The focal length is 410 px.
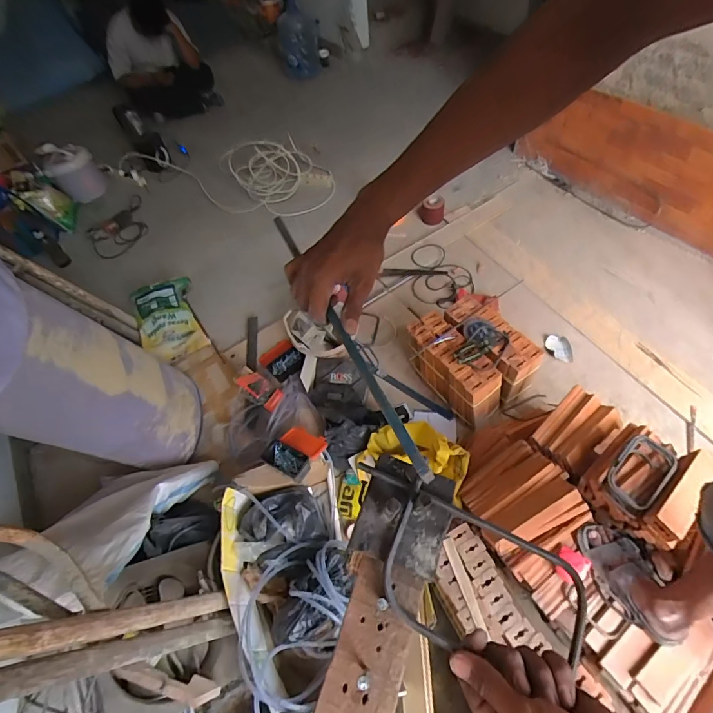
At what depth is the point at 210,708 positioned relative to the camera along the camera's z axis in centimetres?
104.7

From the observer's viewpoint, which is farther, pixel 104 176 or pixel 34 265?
pixel 104 176

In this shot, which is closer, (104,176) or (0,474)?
(0,474)

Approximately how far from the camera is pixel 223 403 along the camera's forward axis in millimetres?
1543

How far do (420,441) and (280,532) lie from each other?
19.00 inches

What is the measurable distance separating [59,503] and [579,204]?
8.318 ft

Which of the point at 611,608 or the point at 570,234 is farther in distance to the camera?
the point at 570,234

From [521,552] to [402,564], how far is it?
2.449 feet

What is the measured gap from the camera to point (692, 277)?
1675mm

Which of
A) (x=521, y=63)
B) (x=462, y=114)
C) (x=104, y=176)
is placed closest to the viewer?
(x=521, y=63)

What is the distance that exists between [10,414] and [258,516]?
0.652 meters

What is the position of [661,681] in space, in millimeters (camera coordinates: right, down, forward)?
(625, 667, 842)

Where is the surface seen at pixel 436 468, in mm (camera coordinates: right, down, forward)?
(230, 326, 1188)

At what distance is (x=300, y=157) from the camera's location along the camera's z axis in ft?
7.681

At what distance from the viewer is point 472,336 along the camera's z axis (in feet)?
4.401

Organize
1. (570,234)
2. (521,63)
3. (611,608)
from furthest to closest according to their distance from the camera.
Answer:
(570,234) → (611,608) → (521,63)

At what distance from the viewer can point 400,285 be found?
1.779m

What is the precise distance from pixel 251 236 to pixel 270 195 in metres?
0.484

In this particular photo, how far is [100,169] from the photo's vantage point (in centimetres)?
226.1

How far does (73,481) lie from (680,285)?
2.445 metres

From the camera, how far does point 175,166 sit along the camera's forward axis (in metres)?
2.473

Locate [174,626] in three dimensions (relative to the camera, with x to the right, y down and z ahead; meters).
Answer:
(-0.393, 0.583, 0.886)

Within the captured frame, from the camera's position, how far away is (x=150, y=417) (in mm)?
1237
